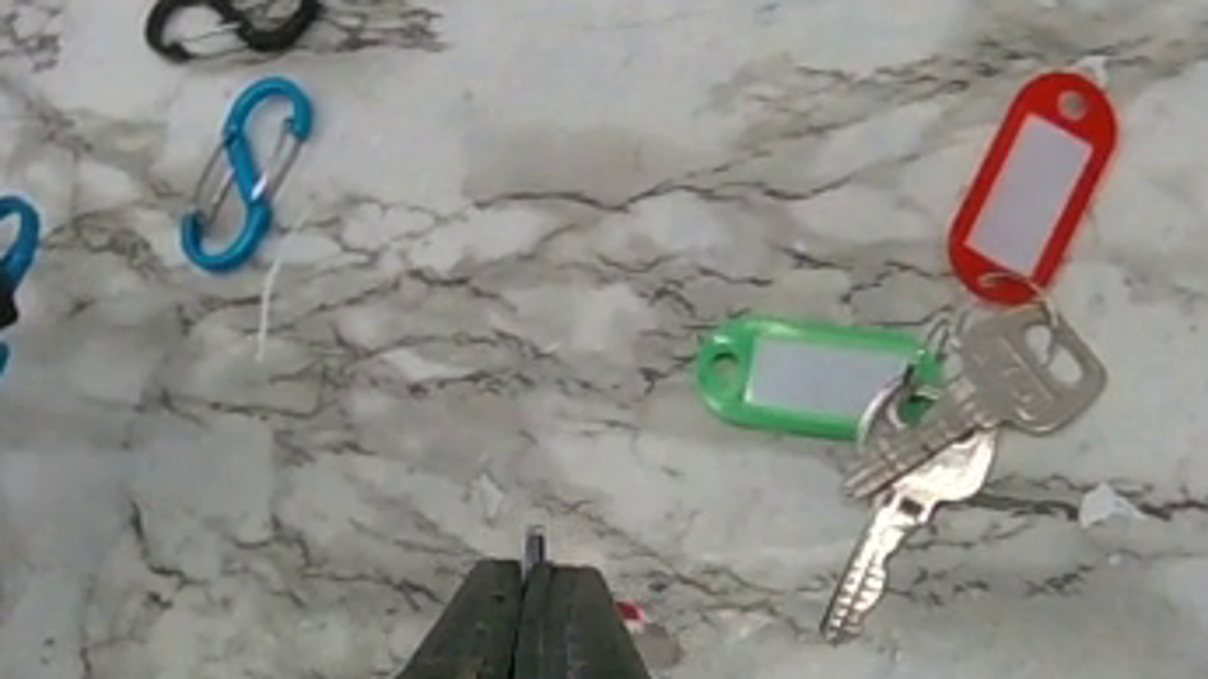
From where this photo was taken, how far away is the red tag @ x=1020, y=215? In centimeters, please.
26.6
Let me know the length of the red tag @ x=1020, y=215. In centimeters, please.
4.9
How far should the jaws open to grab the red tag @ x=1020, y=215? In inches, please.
0.9
